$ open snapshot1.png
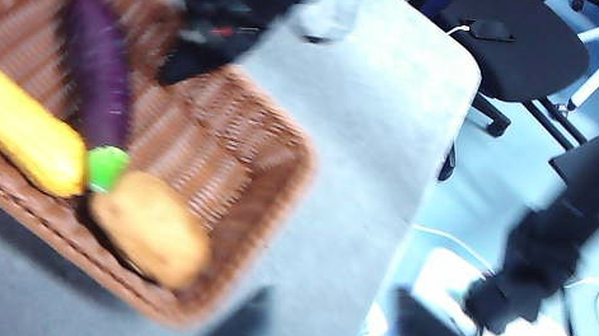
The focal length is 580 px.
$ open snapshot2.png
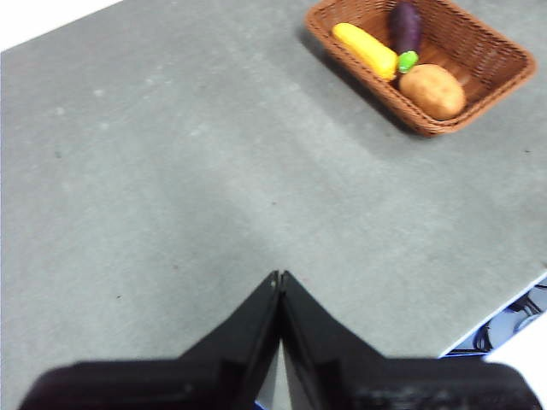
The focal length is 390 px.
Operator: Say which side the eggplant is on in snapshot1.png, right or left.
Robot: left
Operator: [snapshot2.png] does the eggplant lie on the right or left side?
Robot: right
